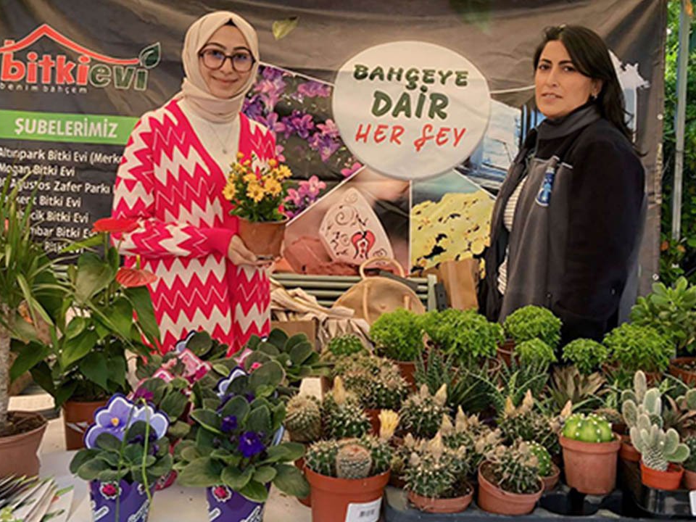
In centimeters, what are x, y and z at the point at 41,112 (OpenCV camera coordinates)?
(-152, -74, 327)

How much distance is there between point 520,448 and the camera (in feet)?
3.67

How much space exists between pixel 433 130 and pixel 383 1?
0.71 meters

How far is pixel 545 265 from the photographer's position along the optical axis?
2989 millimetres

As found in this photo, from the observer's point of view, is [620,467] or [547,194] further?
[547,194]

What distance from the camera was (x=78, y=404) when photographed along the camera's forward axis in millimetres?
1403

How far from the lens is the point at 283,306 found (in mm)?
3045

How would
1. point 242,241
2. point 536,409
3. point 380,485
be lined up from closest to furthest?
point 380,485 → point 536,409 → point 242,241

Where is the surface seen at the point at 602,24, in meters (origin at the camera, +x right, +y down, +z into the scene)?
(1.29, -1.20, 3.14)

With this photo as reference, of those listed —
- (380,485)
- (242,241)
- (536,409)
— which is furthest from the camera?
(242,241)

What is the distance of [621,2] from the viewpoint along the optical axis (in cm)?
313

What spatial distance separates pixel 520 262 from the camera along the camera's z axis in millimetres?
3068

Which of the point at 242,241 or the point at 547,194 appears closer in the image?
the point at 242,241

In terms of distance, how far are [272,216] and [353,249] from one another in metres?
1.51

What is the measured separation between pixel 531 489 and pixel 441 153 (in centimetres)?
239

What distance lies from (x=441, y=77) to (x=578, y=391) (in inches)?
86.1

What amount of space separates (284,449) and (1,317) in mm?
611

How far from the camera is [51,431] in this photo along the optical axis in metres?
1.58

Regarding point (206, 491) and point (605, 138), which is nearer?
point (206, 491)

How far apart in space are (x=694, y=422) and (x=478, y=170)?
2.19 meters

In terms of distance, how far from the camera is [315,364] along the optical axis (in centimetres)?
158

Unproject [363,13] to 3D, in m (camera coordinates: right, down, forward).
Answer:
(0.08, -1.27, 3.25)

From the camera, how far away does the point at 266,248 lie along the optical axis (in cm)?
184
